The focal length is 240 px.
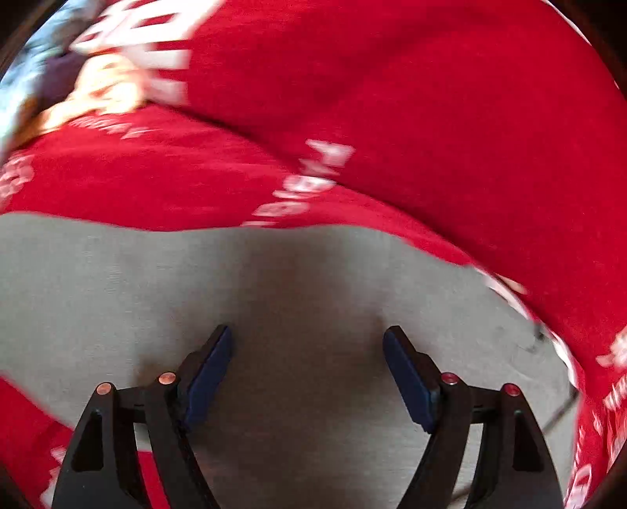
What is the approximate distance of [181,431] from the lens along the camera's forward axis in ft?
0.172

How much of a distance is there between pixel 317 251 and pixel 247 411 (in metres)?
0.101

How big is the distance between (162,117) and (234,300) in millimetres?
255

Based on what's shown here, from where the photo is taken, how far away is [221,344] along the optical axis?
0.100 metres

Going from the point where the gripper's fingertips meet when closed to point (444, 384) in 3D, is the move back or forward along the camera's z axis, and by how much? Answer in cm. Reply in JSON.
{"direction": "back", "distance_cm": 6.2}

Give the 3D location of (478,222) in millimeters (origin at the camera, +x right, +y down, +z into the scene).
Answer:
(153, -39, 173)

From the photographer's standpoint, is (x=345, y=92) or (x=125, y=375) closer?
(x=125, y=375)

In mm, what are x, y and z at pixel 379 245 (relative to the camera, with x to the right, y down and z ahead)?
(49, -15, 159)

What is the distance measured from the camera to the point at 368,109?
0.522 ft

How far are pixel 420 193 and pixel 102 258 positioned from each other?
0.815 feet

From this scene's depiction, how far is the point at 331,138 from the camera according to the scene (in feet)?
0.639

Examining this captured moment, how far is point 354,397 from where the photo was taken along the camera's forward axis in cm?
10.9

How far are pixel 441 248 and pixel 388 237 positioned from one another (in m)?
0.071

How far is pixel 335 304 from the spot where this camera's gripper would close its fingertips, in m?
0.022

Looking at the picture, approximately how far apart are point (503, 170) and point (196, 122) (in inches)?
12.17

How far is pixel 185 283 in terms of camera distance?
5.02 inches

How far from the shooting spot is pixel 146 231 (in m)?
0.138

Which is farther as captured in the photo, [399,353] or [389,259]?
[389,259]

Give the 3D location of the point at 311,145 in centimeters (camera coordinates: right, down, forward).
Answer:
(0.4, -11.6, 21.1)

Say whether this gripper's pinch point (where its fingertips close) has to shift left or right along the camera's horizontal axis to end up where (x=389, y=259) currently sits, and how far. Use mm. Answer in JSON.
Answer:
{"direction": "right", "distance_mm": 54}

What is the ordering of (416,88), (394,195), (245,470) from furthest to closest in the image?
(394,195) > (416,88) > (245,470)

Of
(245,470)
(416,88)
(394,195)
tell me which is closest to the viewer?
(245,470)

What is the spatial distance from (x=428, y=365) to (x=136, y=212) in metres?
0.200

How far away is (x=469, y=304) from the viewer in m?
0.157

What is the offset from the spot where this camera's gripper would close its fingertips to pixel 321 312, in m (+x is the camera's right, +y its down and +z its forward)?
(0.007, -0.011, 0.003)

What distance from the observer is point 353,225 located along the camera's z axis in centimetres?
16.7
